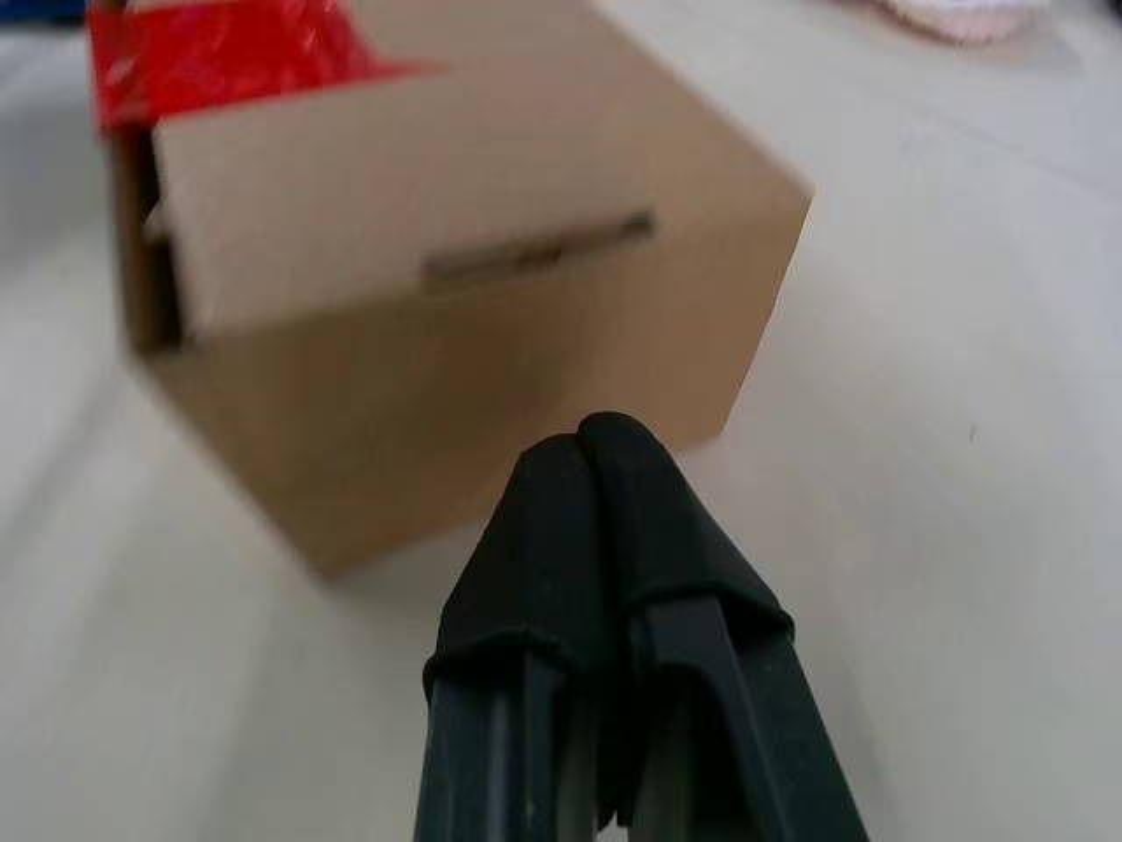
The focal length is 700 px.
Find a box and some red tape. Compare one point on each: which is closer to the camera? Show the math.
Box: pixel (395, 281), depth ≈ 8.5 cm
Red tape: pixel (200, 57), depth ≈ 12.7 cm
Comparison: 8.5 < 12.7
Closer to the camera: box
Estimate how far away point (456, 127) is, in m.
0.11
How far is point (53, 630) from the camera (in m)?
0.12
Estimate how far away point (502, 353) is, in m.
0.10
